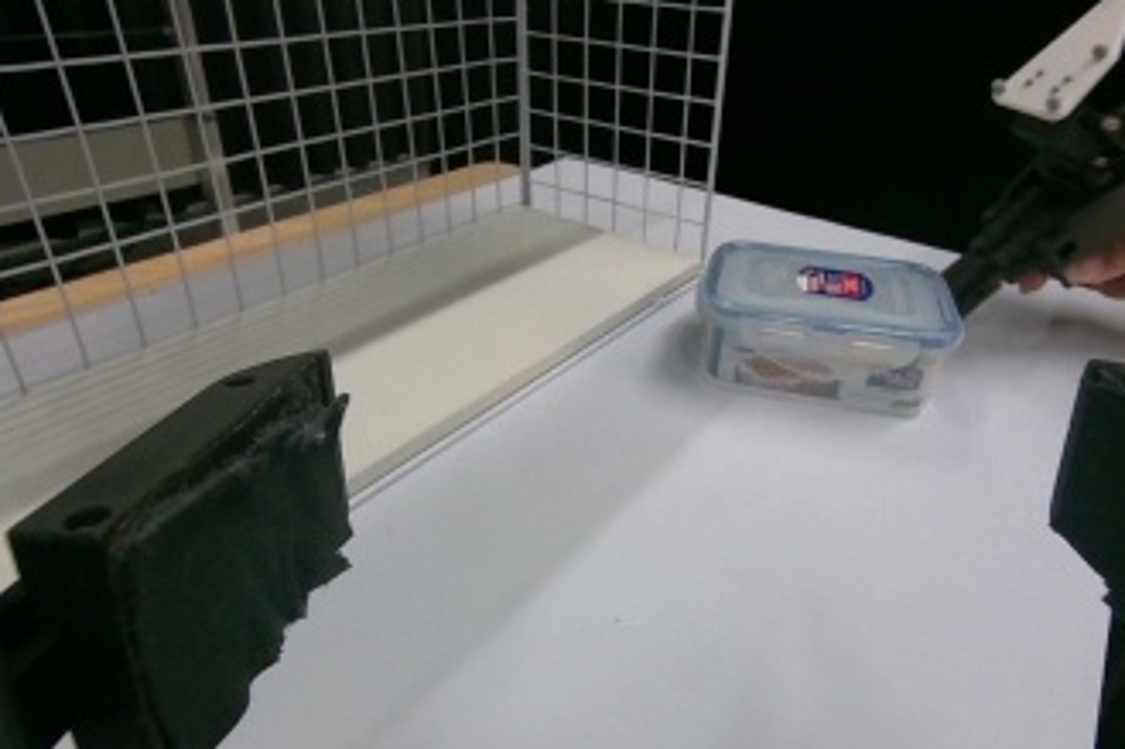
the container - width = 124 millimetres
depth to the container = 359 millimetres
